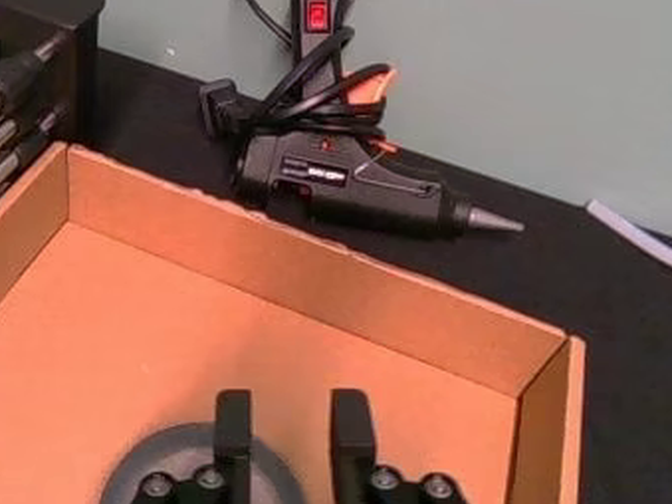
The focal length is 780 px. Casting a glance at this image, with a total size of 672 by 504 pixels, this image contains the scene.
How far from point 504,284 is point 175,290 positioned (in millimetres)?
139

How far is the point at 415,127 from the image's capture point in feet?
1.25

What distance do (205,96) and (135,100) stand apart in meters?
0.05

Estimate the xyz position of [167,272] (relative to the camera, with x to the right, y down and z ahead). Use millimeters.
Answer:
(-66, 8, 303)

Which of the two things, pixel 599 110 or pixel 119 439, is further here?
pixel 599 110

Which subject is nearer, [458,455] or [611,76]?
[458,455]

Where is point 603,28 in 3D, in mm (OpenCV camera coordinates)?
(108, -91, 320)

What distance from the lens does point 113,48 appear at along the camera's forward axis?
1.310ft

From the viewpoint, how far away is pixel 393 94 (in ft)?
1.21

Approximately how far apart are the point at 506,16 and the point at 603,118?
0.208 ft

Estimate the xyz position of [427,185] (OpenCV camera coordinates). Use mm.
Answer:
(38, -28, 331)

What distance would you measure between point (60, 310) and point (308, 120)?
0.408 ft

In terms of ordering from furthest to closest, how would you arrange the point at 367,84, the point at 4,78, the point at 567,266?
the point at 567,266 → the point at 367,84 → the point at 4,78

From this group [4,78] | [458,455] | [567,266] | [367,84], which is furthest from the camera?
[567,266]

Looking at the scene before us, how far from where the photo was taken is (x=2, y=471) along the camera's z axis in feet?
0.78

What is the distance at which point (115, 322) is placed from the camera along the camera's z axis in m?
0.28

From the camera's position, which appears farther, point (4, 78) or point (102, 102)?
point (102, 102)

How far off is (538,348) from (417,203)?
0.270 feet

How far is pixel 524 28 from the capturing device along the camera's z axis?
1.080 feet

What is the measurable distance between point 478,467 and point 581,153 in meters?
0.16

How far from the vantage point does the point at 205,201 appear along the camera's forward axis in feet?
0.92

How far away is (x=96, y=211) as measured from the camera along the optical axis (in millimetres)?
301

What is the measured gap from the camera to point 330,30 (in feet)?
1.04
